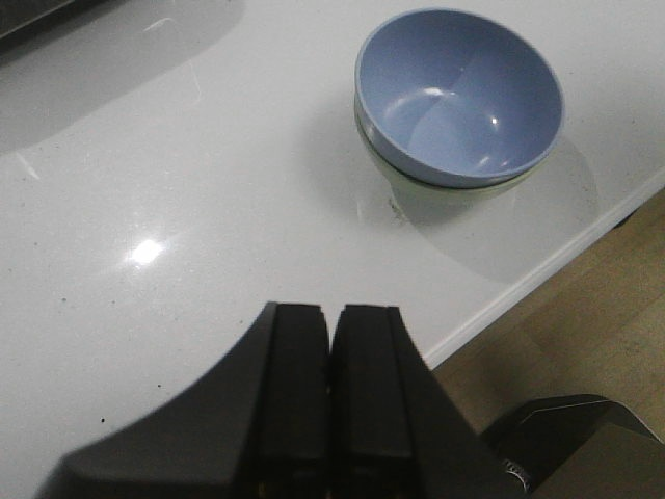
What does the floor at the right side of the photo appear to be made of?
The floor appears to be made of wood or a wood-like laminate.
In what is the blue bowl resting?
The blue bowl is resting in a pale green bowl.
ok so the green bowl located at <449, 193> and the blue bowl located at <457, 96>, which one is further away from the camera in this shot
blue bowl
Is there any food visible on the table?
No, there is none.
